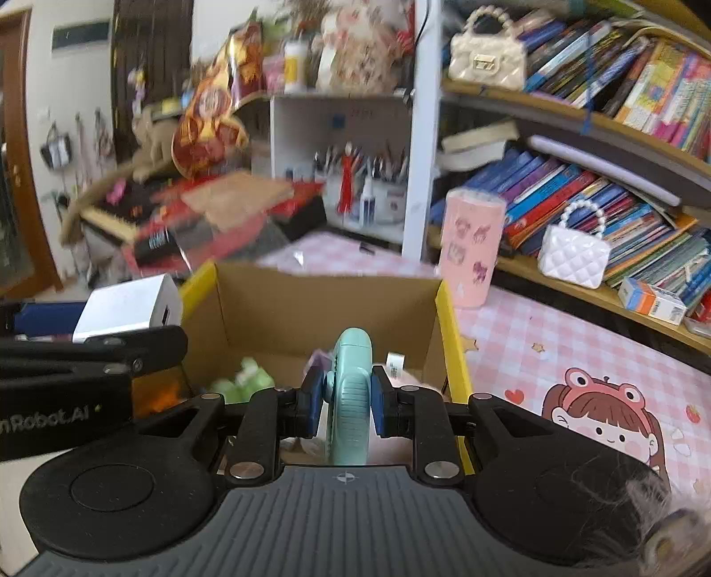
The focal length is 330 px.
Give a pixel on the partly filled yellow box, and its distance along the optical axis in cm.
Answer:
[451, 337], 23.9 cm

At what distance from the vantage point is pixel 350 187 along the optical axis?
24.53 inches

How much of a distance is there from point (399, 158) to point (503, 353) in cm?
57.9

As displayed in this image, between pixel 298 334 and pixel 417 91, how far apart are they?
0.423 meters

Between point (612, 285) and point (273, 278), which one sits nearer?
point (273, 278)

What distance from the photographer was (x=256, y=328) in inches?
13.93

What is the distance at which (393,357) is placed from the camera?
20.1 centimetres

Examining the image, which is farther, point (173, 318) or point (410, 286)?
point (410, 286)

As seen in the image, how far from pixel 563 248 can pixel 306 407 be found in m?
0.522

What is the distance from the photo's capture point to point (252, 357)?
1.206ft

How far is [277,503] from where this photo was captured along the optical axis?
0.157 feet

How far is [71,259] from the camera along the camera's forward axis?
5.958 ft

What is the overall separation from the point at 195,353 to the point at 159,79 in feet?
5.745

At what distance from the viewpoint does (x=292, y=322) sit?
344 mm

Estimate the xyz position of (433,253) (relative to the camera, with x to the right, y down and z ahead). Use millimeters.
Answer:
(172, -81, 619)

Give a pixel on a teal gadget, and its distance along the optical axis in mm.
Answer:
(351, 395), 122 mm

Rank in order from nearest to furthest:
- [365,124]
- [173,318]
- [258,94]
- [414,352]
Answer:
[173,318] < [414,352] < [258,94] < [365,124]

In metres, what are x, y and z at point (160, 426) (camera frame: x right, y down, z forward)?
(-0.048, 0.034, 0.073)

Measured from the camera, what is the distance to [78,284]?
1854 millimetres
